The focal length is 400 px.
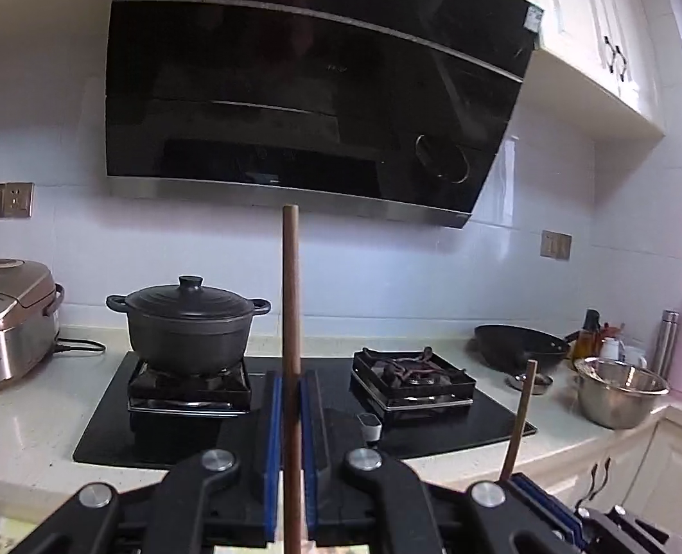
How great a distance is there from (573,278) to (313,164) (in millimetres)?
1127

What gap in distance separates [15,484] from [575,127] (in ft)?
6.005

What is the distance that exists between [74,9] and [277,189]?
67.4 centimetres

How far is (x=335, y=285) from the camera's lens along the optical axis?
1.054m

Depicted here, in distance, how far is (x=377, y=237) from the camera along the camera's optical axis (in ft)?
3.515

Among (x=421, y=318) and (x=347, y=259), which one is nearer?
(x=347, y=259)

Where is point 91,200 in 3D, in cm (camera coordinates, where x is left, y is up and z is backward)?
(60.3, 19.3, -81.9)

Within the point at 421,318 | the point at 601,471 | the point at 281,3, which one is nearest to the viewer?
the point at 281,3

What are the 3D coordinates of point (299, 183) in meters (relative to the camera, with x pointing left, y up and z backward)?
(0.089, 0.208, -0.860)

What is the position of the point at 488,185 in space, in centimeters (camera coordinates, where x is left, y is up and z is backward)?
(-46.9, 28.7, -117.0)

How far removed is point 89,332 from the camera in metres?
0.848

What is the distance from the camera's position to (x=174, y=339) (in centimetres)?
58.3

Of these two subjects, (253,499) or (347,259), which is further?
(347,259)

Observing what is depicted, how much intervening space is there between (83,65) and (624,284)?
6.129 ft

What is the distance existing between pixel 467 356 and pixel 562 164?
80.5 cm

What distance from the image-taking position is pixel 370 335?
3.643ft

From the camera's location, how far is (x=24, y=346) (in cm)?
56.0

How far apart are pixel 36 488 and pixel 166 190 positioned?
2.137ft

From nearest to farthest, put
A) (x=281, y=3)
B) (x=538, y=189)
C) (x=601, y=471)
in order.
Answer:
(x=281, y=3) → (x=601, y=471) → (x=538, y=189)

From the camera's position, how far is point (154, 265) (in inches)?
35.32

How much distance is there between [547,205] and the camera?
1.268 meters

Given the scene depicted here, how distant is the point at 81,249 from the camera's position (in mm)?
828

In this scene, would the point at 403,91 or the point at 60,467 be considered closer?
the point at 60,467
